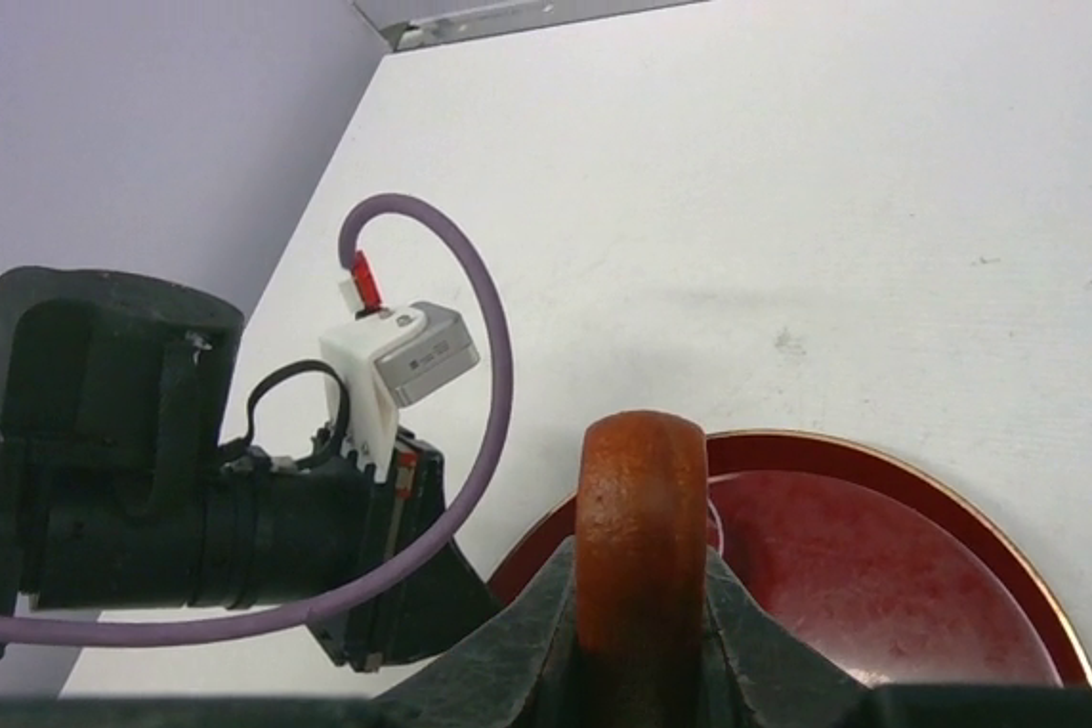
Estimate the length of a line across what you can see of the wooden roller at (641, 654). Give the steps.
Actual size ≈ 1.4 cm
Opposite edges: (584, 652), (698, 656)
Apparent size = √((698 - 584)² + (656 - 652)²) = 114 px
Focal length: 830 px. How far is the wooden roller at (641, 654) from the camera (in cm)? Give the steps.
Depth = focal length · actual size / apparent size = 830 · 1.4 / 114 = 10.2 cm
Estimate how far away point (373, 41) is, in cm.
80.3
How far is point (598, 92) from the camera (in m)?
0.591
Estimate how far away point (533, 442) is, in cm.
48.6
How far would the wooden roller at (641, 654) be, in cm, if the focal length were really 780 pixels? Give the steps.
Depth = focal length · actual size / apparent size = 780 · 1.4 / 114 = 9.6 cm
